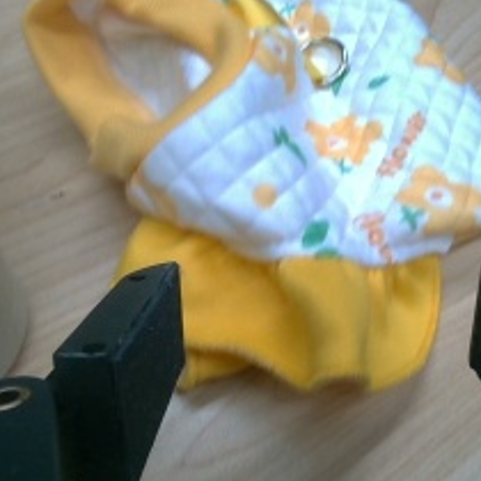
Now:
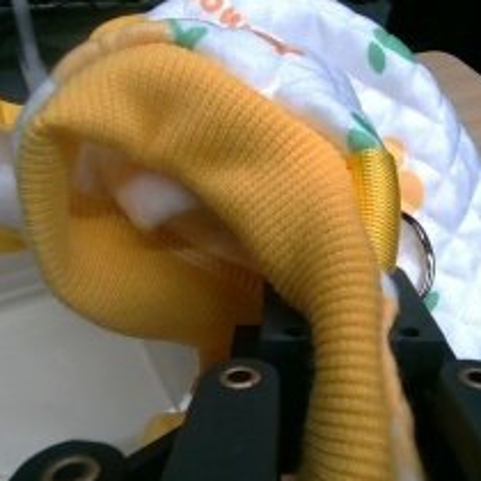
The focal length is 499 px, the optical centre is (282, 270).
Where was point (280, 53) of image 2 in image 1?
out of view
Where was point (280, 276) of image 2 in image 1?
moved
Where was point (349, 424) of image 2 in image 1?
moved
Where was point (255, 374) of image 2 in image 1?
on the gripper
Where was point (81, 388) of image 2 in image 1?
out of view
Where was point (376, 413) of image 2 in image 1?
moved
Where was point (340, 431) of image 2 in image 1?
moved
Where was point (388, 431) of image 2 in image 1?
moved
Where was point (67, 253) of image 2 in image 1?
moved
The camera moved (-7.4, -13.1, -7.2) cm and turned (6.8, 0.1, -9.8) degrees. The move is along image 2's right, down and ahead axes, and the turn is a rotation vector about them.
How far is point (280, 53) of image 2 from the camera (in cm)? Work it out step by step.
In image 1: out of view, so can't triangulate
Estimated depth ≈ 10.0 cm
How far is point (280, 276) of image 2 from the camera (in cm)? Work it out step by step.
In image 1: it moved, so can't triangulate
Estimated depth ≈ 8.7 cm
